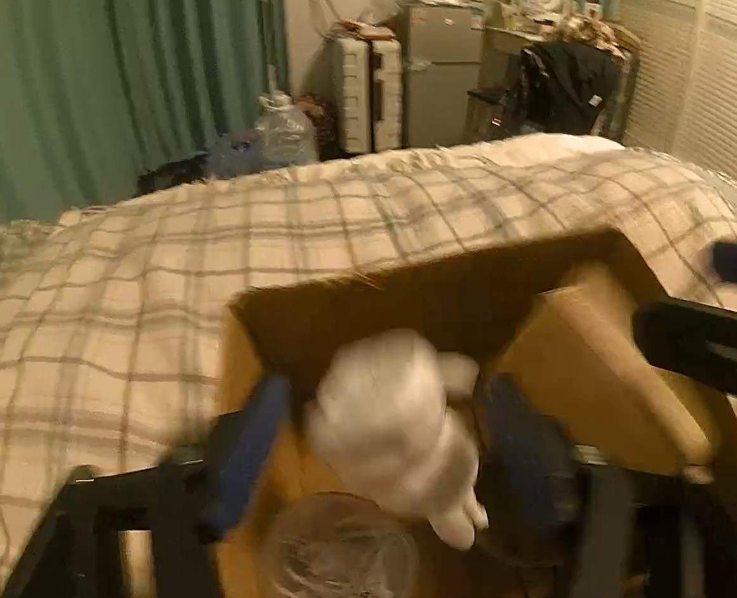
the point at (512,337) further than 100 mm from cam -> yes
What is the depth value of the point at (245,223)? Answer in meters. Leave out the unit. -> 0.35
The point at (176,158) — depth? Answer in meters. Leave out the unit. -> 1.95
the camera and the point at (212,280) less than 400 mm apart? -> yes
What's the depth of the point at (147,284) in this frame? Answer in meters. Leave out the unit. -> 0.29
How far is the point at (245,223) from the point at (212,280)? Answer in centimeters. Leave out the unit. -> 8
